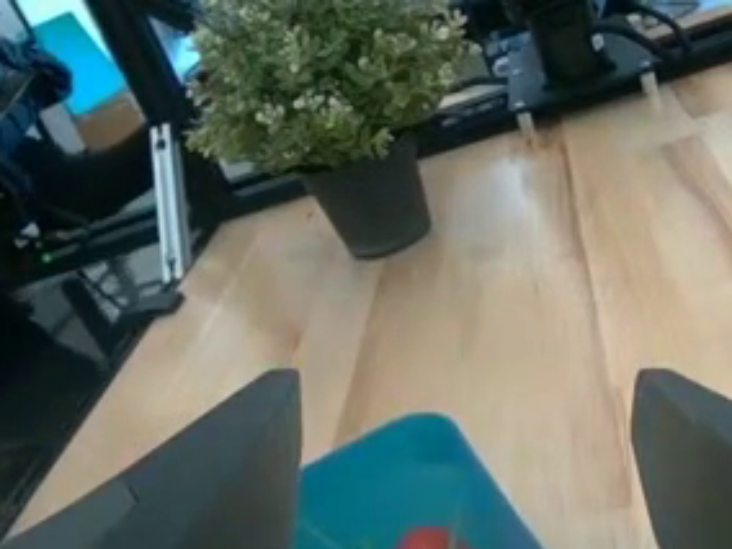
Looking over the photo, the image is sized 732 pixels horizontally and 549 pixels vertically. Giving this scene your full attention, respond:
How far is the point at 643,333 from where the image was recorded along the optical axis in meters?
0.40

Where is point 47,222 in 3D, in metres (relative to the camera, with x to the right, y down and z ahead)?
(-0.347, -0.057, 0.926)

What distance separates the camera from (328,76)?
505 millimetres

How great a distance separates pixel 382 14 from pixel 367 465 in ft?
1.03

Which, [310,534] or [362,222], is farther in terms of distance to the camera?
[362,222]

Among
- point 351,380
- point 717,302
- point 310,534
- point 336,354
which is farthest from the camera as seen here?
point 336,354

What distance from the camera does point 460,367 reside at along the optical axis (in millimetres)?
439

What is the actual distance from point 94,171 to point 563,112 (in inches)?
20.44

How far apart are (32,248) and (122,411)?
420mm

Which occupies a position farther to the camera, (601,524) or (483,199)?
(483,199)

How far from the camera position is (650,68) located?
67.7 centimetres

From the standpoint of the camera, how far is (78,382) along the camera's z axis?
0.62m

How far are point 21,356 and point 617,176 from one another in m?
0.50

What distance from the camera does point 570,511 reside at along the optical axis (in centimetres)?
32.3

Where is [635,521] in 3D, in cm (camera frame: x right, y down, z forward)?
(9.9, 9.1, 30.6)

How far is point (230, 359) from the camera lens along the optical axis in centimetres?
55.4

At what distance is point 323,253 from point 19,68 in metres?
0.56

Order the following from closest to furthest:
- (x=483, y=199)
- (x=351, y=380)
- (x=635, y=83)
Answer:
(x=351, y=380) < (x=483, y=199) < (x=635, y=83)

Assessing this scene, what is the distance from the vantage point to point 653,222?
49.4cm

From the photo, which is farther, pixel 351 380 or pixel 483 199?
pixel 483 199

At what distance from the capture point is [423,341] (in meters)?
0.48

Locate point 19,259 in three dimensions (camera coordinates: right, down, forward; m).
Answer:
(-0.369, -0.017, 0.906)

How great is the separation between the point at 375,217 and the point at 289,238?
0.485 feet
